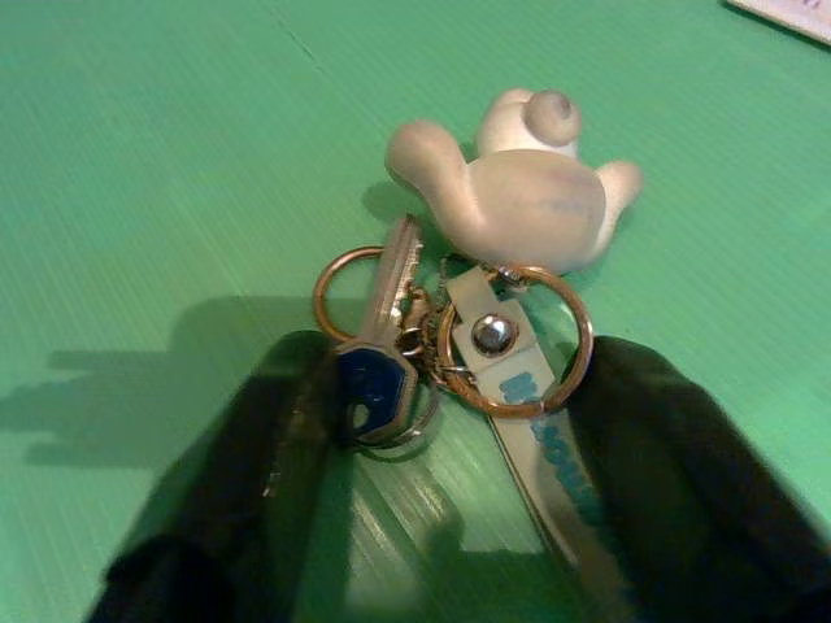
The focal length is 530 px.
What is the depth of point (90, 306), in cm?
11.0
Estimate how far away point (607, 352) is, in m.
0.09
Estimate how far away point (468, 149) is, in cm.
12.6
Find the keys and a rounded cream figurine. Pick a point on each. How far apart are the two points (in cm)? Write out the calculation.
Keys: at (391, 351), depth ≈ 9.9 cm
Rounded cream figurine: at (520, 183), depth ≈ 9.3 cm
Gap across the image ≈ 3.8 cm
Depth gap = 9.9 − 9.3 = 0.6 cm
Straight-line distance = √(gap across the image² + depth gap²) = √(3.8² + 0.6²) = 3.8 cm
